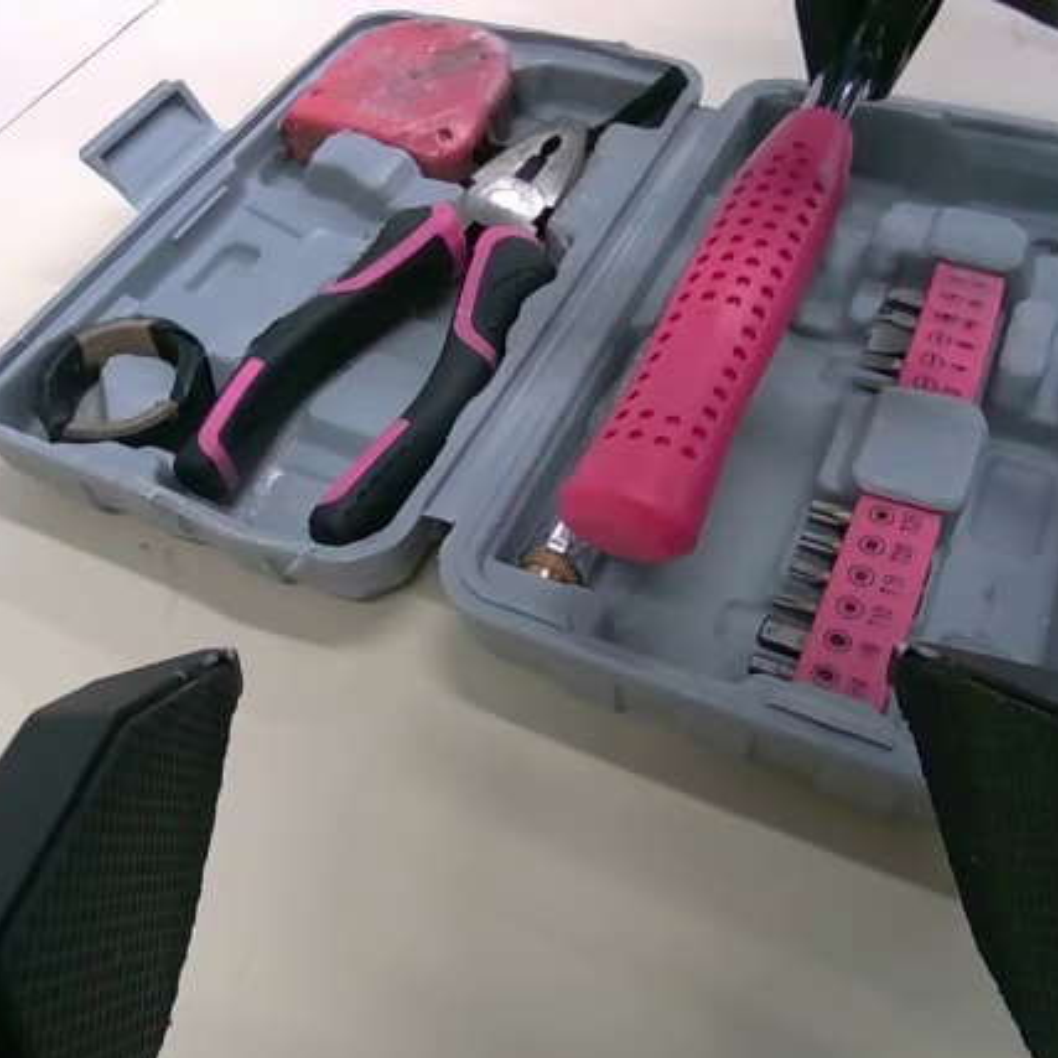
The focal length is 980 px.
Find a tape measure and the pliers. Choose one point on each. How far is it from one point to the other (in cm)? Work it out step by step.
Tape measure: at (402, 78), depth: about 26.9 cm
Pliers: at (306, 353), depth: about 22.2 cm
Offset in the image plane: about 9.0 cm
Depth offset = 26.9 - 22.2 = 4.7 cm
Straight-line distance = sqrt(offset in the image plane^2 + depth offset^2) = sqrt(9.0^2 + 4.7^2) = 10.2 cm
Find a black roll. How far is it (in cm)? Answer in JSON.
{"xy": [112, 377], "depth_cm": 22.7}
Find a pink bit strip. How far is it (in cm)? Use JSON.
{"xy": [870, 600], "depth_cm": 17.2}
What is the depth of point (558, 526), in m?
0.189
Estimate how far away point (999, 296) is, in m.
0.212
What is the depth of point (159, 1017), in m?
0.079
